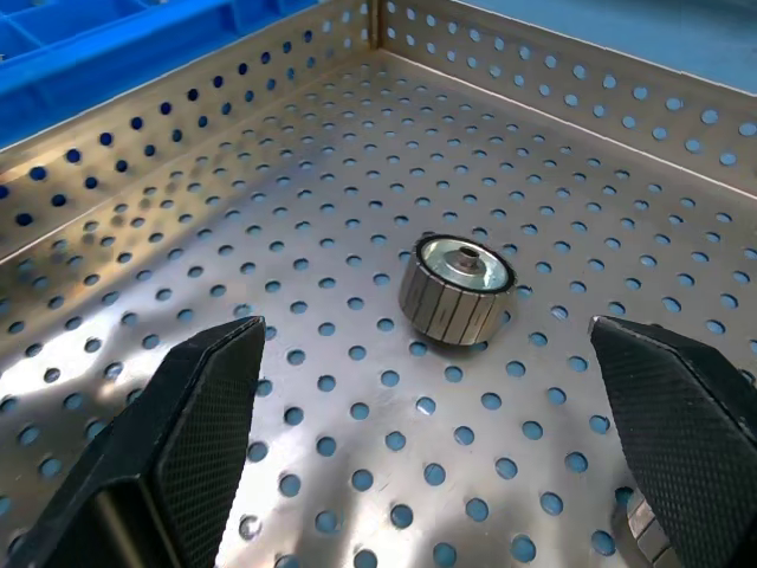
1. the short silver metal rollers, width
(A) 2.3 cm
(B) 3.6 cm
(B) 3.6 cm
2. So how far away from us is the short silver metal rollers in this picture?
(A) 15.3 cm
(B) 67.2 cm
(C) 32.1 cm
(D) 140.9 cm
(A) 15.3 cm
